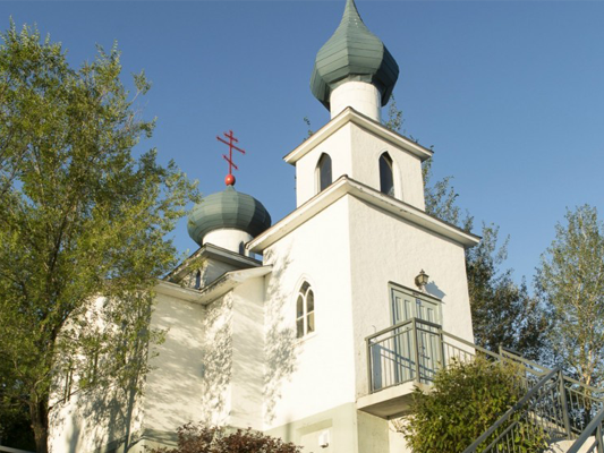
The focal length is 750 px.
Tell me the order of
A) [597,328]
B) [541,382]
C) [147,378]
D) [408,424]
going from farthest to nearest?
[597,328] > [147,378] > [408,424] > [541,382]

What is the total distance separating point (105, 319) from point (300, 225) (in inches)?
204

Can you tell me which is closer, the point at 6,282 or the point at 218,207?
the point at 6,282

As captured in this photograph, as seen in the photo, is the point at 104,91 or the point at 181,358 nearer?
the point at 104,91

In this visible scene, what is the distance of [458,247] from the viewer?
1739 cm

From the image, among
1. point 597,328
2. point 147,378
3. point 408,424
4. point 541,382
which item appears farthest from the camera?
point 597,328

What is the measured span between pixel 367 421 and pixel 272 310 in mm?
3938

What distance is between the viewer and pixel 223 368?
15.8 m

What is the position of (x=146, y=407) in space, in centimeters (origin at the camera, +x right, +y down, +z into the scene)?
(-321, 373, 1549)

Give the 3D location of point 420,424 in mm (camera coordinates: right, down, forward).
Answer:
(1888, 3137, 11955)

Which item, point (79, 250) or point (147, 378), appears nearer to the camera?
point (79, 250)

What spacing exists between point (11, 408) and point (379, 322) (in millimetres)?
7077

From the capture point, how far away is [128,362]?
43.3 feet

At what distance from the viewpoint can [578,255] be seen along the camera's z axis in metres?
24.1

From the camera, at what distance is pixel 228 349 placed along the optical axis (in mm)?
15864

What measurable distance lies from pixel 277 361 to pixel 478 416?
5.48 meters

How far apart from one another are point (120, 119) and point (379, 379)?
6.76 m

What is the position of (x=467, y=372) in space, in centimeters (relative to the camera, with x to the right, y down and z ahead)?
(259, 228, 1182)

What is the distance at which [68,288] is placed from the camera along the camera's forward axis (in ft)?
38.2

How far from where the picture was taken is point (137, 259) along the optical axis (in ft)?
41.2

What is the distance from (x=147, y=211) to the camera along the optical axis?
43.7ft

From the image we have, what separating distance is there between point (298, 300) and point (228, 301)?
63.9 inches

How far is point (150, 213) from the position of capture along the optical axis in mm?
13349
